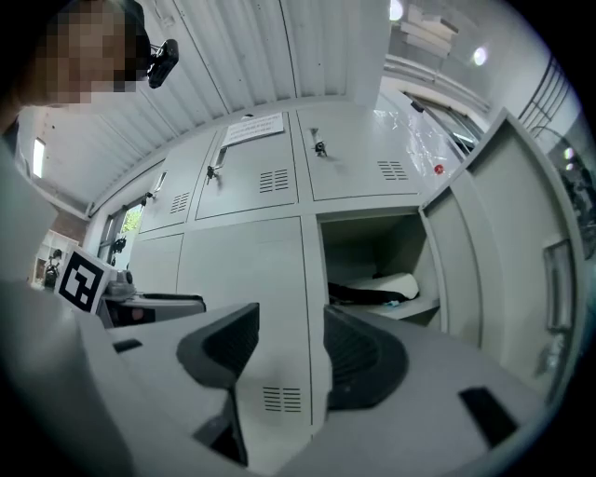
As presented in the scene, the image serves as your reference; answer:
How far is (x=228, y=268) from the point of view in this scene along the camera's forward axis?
0.258m

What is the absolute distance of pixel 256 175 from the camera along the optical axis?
0.325 m

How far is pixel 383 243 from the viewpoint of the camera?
0.512 m

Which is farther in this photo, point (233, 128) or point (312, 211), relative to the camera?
point (233, 128)

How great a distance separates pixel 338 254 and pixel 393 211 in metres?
0.381

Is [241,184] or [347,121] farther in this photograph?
[347,121]

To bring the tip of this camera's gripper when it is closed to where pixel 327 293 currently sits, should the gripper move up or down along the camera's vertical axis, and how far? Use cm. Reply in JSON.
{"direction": "down", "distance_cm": 4.1}

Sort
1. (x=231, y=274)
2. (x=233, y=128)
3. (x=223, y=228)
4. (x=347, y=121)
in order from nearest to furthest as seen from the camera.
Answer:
1. (x=231, y=274)
2. (x=223, y=228)
3. (x=347, y=121)
4. (x=233, y=128)

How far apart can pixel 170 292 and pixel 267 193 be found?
12.75 inches

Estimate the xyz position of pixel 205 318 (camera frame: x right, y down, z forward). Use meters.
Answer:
(-0.045, 0.042, 0.061)

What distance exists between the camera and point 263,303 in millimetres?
230

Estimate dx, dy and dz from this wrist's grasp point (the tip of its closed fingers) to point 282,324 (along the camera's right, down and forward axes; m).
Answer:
(-0.008, 0.092, 0.107)

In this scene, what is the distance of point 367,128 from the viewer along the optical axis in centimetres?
33.9

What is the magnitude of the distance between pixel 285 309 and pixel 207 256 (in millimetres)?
194

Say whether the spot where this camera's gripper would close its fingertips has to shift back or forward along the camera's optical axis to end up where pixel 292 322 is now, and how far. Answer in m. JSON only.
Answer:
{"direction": "forward", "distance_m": 0.106}

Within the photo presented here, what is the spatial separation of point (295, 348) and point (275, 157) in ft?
1.373

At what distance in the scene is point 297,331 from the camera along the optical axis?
0.680ft

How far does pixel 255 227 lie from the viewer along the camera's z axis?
27.8cm

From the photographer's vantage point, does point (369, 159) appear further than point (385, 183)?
Yes

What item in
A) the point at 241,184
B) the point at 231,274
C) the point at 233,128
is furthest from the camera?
the point at 233,128

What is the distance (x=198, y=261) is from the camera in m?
0.272

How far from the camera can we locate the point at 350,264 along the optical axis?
1.971 ft

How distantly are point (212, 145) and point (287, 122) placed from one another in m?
0.272

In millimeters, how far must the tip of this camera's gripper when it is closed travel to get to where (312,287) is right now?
131

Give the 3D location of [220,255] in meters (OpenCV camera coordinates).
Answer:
(-0.146, 0.036, 0.269)

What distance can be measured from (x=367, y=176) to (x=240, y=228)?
30.2 centimetres

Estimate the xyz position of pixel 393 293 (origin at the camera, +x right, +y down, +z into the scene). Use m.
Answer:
(0.263, 0.145, 0.305)
